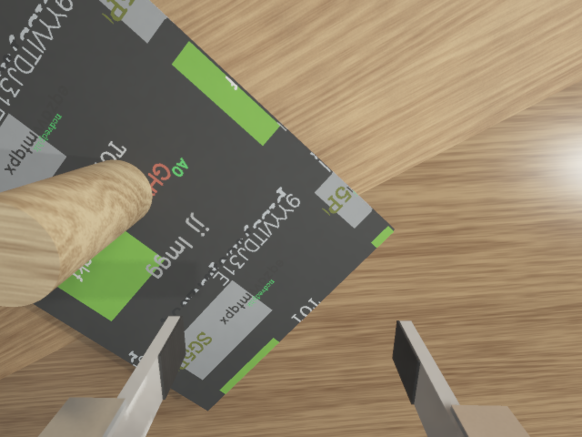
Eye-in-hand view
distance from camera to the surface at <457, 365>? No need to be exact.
~0.21 metres
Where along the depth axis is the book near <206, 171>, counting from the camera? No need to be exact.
~0.15 metres
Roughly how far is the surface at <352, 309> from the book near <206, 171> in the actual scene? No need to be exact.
~0.11 metres
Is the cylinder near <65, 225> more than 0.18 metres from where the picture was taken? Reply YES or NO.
NO
